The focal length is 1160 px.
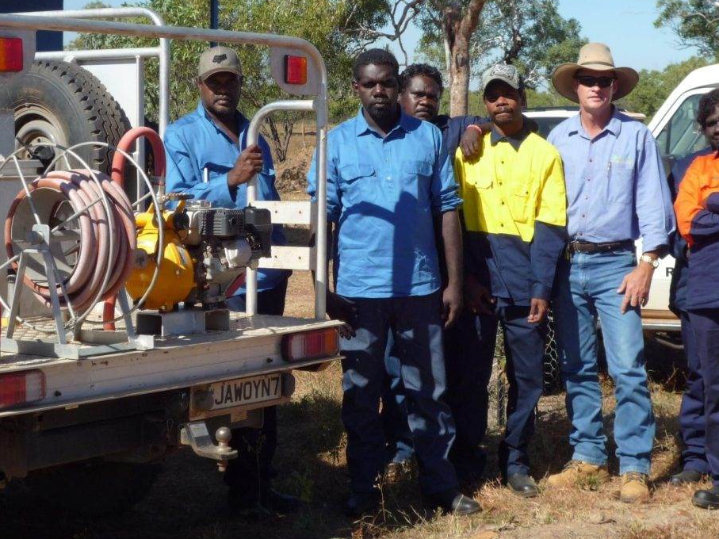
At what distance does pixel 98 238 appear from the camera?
12.8 ft

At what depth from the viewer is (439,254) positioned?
5.27 m

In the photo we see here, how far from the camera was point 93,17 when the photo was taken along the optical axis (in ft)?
21.7

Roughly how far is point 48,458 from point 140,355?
47 cm

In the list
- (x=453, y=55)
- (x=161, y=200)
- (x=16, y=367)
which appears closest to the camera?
(x=16, y=367)

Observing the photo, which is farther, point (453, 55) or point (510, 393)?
point (453, 55)

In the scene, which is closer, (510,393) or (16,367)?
(16,367)

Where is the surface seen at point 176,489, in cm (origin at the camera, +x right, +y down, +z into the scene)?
(-91, 109, 581)

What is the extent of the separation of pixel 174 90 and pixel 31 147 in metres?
18.2

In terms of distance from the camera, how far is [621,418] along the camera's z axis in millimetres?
5411

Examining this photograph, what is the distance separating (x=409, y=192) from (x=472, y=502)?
4.69 ft

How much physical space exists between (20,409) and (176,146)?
1.67 m

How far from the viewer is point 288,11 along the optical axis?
22999 millimetres

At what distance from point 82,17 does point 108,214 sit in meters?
2.53

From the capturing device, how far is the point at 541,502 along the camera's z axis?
5406 millimetres

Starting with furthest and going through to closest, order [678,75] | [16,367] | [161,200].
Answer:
[678,75]
[161,200]
[16,367]

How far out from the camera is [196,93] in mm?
23047

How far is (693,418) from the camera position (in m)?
5.73

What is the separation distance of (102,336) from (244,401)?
0.64 m

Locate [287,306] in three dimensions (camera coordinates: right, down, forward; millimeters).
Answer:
(-722, 369, 11651)

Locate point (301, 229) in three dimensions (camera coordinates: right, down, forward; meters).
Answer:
(-0.82, -0.57, 16.54)

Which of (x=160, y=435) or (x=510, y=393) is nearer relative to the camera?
(x=160, y=435)

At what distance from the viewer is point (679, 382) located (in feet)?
27.0
